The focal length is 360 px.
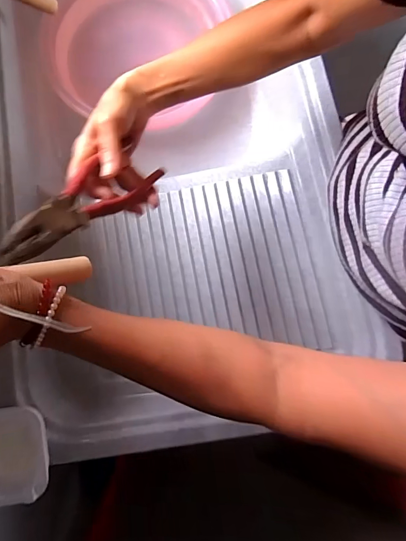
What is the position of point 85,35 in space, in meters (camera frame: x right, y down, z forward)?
(-0.239, -0.483, 0.631)

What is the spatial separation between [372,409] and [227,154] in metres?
0.547

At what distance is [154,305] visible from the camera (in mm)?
581

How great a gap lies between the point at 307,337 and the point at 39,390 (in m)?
0.377

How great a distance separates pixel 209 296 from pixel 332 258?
0.182 m

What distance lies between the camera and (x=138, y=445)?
491 mm

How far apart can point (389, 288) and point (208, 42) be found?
315 millimetres

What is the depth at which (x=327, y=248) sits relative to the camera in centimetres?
55.7

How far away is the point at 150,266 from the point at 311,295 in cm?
24.0

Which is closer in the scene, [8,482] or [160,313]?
[8,482]

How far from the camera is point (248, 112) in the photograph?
0.723 meters

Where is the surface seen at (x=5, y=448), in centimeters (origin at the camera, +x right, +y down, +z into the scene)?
(-24.3, 20.9, 44.1)

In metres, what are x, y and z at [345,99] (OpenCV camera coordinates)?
(0.289, -0.369, 0.767)

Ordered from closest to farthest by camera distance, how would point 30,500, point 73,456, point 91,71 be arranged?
point 30,500
point 73,456
point 91,71

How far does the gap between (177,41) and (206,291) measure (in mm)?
522

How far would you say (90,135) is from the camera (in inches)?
12.50

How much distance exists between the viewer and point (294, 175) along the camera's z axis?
1.855 ft

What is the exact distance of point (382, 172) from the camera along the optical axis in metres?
0.380

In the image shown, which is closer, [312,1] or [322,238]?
[312,1]

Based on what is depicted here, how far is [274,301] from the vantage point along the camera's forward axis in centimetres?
57.0

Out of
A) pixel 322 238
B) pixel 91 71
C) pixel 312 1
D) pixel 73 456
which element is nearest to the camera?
pixel 312 1

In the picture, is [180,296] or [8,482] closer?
[8,482]

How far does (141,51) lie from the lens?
26.72 inches
